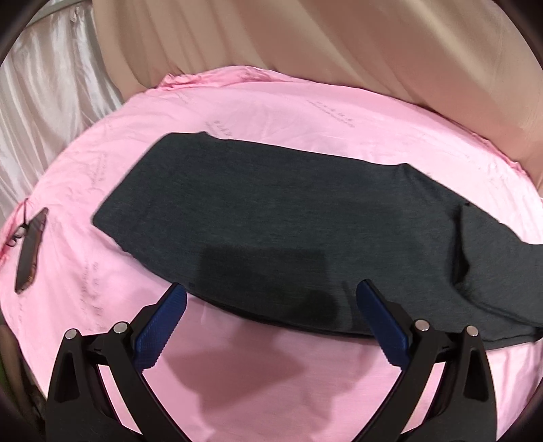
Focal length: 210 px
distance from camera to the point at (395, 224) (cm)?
~17.7 cm.
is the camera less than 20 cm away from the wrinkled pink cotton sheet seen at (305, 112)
Nope.
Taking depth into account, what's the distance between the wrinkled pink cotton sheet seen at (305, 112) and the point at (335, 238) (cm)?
~27.3 cm.
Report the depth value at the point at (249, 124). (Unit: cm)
~31.3 cm.
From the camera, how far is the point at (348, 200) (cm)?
~19.1 cm.
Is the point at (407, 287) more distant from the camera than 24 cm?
Nope.
